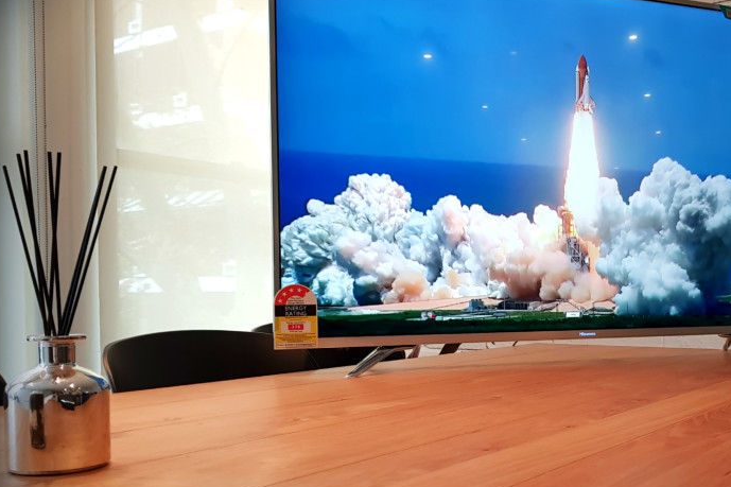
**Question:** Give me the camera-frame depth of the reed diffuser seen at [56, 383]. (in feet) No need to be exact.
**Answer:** 3

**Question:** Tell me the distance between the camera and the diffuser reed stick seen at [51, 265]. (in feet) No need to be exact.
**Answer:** 3

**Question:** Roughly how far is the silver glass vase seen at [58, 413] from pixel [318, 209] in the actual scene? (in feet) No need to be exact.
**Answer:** 2

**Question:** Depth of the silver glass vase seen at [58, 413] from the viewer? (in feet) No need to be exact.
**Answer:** 3

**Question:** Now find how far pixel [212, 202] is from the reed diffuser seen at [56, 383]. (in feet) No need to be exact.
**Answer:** 6

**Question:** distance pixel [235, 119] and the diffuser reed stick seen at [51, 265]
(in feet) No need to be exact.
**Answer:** 6

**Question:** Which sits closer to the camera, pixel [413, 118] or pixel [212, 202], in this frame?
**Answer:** pixel [413, 118]

